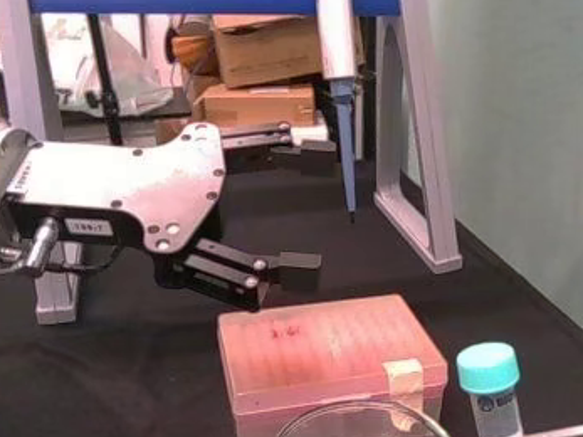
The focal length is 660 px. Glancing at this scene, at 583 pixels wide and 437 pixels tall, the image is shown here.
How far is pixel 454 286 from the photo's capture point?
530mm

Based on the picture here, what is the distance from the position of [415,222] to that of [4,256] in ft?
1.246

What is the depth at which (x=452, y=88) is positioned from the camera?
1.454 meters

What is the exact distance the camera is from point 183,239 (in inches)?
11.44

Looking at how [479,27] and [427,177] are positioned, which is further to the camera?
[479,27]

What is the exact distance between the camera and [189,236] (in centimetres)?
29.2

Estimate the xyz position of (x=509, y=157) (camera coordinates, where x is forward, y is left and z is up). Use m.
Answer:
(1.237, -0.413, 0.116)

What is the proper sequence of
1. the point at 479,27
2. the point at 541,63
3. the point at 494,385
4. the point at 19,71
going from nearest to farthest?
the point at 494,385, the point at 19,71, the point at 541,63, the point at 479,27

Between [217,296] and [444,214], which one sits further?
[444,214]

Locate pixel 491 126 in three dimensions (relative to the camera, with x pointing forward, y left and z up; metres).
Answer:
(1.300, -0.395, 0.180)

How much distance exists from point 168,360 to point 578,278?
2.722 feet

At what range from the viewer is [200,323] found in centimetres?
48.4

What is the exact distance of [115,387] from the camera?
0.417 meters

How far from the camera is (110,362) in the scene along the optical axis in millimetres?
442

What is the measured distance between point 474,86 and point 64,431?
3.797ft

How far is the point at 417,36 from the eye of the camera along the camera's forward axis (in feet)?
1.714

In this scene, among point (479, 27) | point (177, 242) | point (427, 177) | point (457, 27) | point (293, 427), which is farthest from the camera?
point (457, 27)

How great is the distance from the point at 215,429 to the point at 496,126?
1.046 metres

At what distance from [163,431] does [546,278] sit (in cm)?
93.6

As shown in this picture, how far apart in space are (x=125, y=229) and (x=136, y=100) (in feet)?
3.283

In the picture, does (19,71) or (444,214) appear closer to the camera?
(19,71)

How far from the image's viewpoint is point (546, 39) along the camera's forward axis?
1.090 m

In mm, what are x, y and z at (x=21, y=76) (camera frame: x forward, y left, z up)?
(461, 176, 92)
